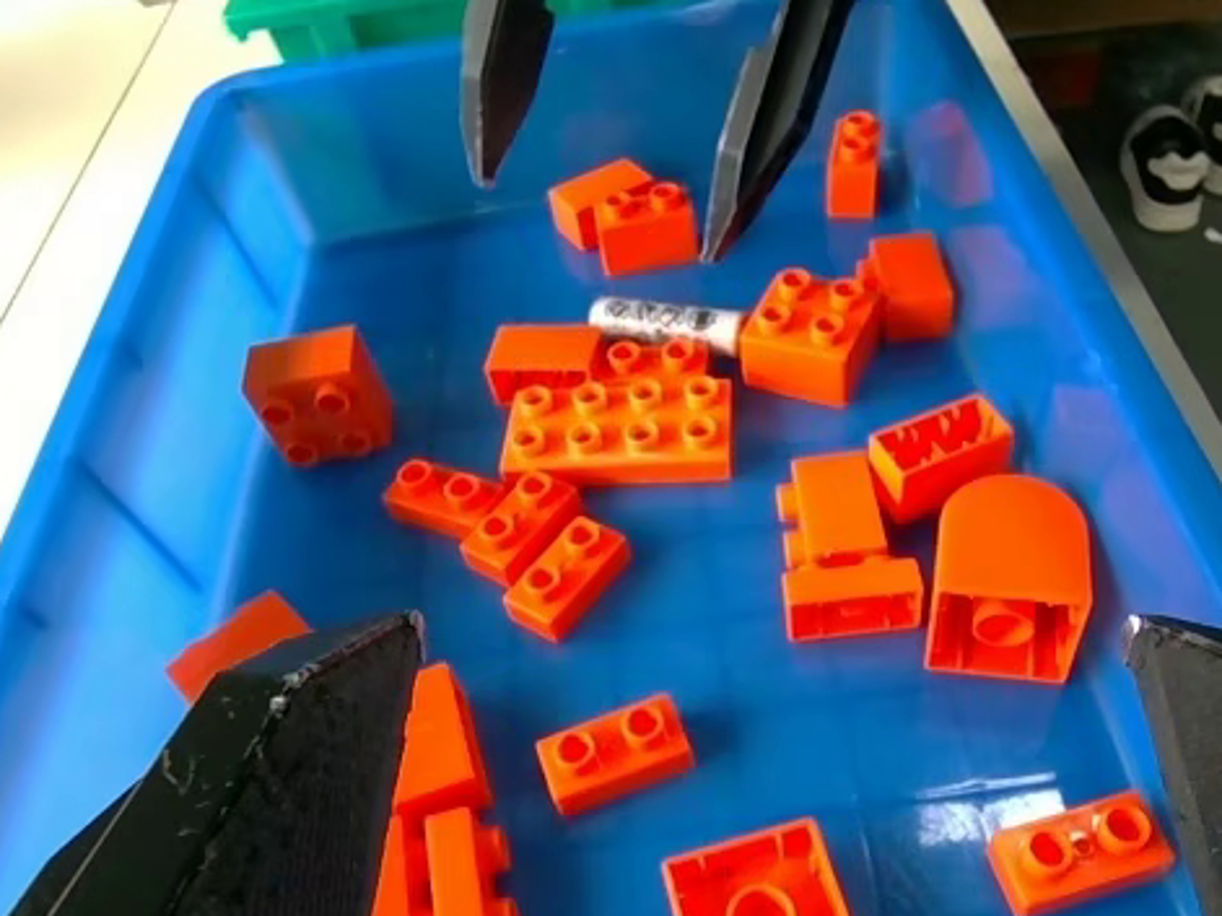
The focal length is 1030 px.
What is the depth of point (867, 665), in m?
0.228
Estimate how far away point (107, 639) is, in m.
0.217
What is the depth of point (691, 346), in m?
0.282
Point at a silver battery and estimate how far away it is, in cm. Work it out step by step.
Pixel: (621, 317)
Endpoints: (593, 308), (736, 334)
Size in the image = √((736 - 593)² + (334 - 308)²) = 145 px
Real size ≈ 4.3 cm
Depth = focal length · real size / size in the image = 1030 · 4.3 / 145 = 30.5 cm
